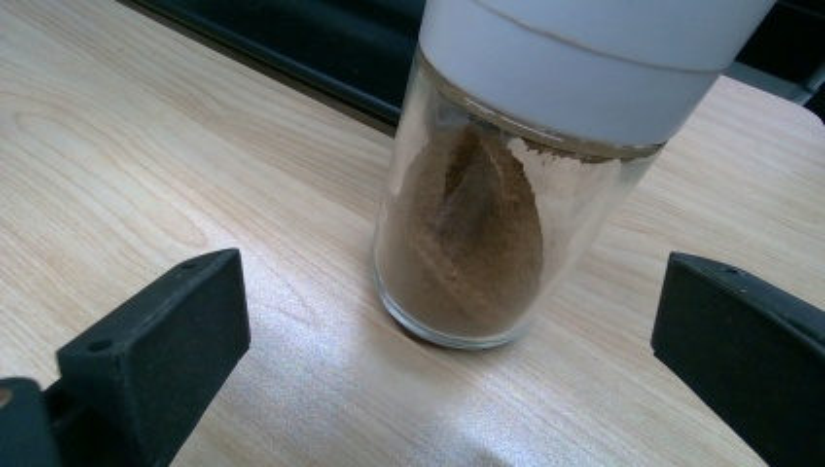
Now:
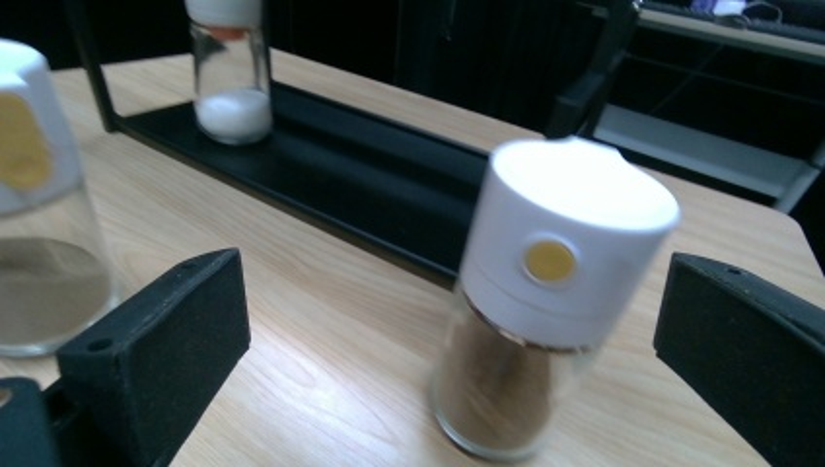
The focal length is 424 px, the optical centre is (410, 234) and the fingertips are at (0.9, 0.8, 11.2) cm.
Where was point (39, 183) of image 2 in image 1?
out of view
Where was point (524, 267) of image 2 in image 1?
out of view
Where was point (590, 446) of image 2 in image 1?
[582, 336]
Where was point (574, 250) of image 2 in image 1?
out of view
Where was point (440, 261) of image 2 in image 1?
[396, 104]
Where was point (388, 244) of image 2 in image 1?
[335, 81]
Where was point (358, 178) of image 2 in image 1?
[305, 10]
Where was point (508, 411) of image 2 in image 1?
[482, 282]
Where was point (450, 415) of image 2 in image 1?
[395, 290]
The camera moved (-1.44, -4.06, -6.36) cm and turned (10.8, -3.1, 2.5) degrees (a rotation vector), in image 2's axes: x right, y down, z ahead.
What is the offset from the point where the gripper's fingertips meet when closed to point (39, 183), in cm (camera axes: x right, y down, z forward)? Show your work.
Same point in image 1: out of view, so can't triangulate
Estimated depth ≈ 15.1 cm
Right of the camera ≈ -13.4 cm
Down from the camera ≈ -1.8 cm
Offset = (right, down, depth) - fingertips = (-13.4, -1.8, 15.1) - (0.9, 0.8, 11.2) = (-14.3, -2.6, 3.9) cm
Is that point where the fingertips would close? no
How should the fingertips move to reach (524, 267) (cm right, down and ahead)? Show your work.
Same point in image 1: out of view, so can't triangulate
Estimated depth ≈ 12.7 cm
Right of the camera = (x - centre x) × depth / focal length = (524 - 410) × 12.7 / 424 = 3.4 cm
Down from the camera = (y - centre y) × depth / focal length = (267 - 234) × 12.7 / 424 = 1.0 cm
Offset = (right, down, depth) - fingertips = (3.4, 1.0, 12.7) - (0.9, 0.8, 11.2) = (2.5, 0.2, 1.5) cm
Is that point where the fingertips would close? maybe
